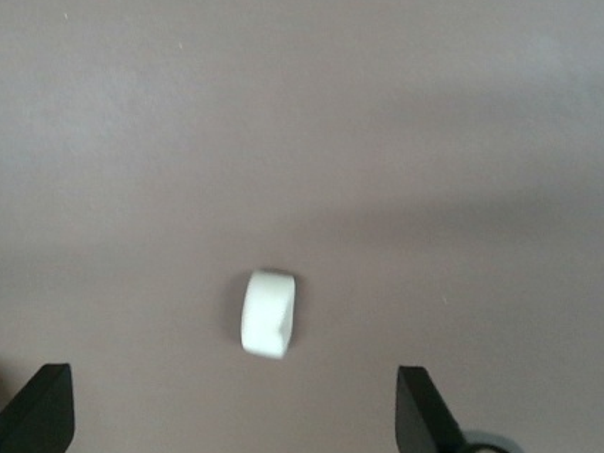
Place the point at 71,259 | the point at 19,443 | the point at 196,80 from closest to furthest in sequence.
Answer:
the point at 19,443
the point at 196,80
the point at 71,259

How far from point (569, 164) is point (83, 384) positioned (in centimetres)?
42.6

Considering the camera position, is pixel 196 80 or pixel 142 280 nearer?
pixel 196 80

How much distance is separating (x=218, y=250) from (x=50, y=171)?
0.146 m

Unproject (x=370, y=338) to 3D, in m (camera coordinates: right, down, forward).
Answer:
(0.054, 0.090, 0.454)

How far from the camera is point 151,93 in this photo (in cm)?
40.9

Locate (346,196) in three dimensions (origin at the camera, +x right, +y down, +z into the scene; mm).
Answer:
(33, -24, 429)

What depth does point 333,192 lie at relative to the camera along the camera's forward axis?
1.406ft

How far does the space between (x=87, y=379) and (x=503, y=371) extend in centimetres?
34.1

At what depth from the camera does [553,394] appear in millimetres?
467

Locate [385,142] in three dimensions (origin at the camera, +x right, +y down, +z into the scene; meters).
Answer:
(0.063, -0.064, 0.421)

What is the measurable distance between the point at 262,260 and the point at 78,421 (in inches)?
8.25

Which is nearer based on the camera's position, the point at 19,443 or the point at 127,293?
the point at 19,443

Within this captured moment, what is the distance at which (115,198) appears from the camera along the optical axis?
0.425 metres

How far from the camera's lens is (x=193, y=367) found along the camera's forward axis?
1.494 feet

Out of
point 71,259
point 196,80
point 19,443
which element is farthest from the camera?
point 71,259

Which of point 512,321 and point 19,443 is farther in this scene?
point 512,321

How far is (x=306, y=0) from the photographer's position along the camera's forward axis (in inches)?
15.67

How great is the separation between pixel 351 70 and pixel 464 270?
7.06 inches

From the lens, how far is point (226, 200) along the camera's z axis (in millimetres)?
428

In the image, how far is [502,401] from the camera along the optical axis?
46.7 cm

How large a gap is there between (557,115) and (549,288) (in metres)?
0.135

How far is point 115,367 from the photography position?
45.4cm
